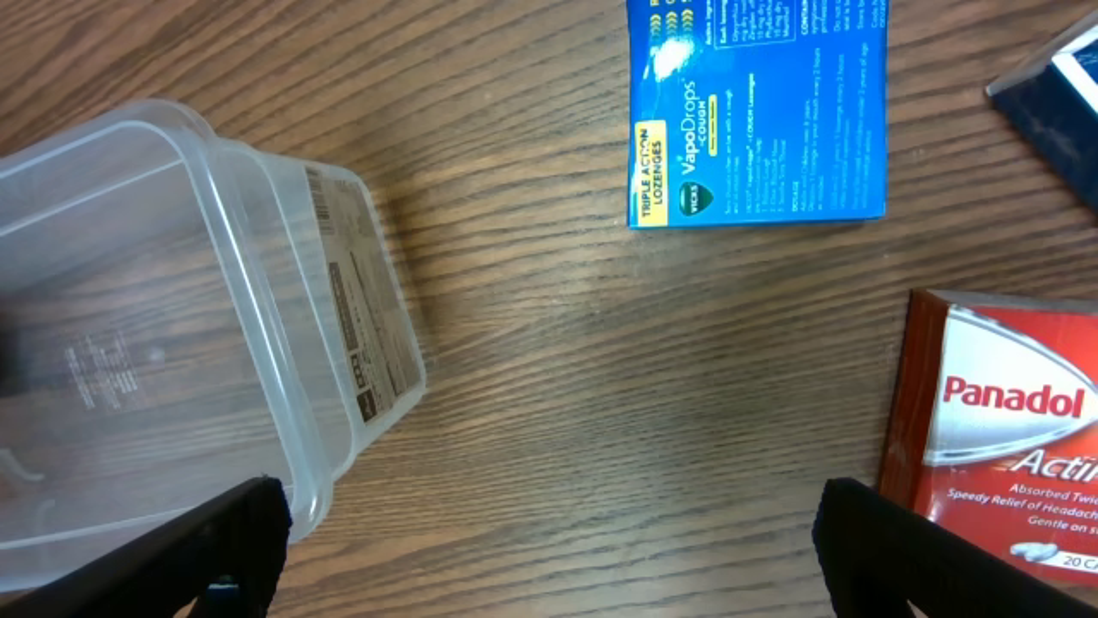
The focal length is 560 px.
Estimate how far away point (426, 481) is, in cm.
26.5
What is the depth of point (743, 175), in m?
0.180
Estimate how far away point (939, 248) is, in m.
0.196
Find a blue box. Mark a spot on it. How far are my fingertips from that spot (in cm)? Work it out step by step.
Where the fingertips would meet: pixel (542, 511), depth ≈ 9.5 cm
Blue box: pixel (757, 93), depth ≈ 17.4 cm
Forward = object depth − fingertip depth = 17.4 − 9.5 = 7.9 cm
Right of the fingertips ≈ 6.7 cm
Down from the fingertips ≈ -10.2 cm
Total distance = √(forward² + right² + down²) = √(7.9² + 6.7² + (-10.2)²) = 14.5 cm
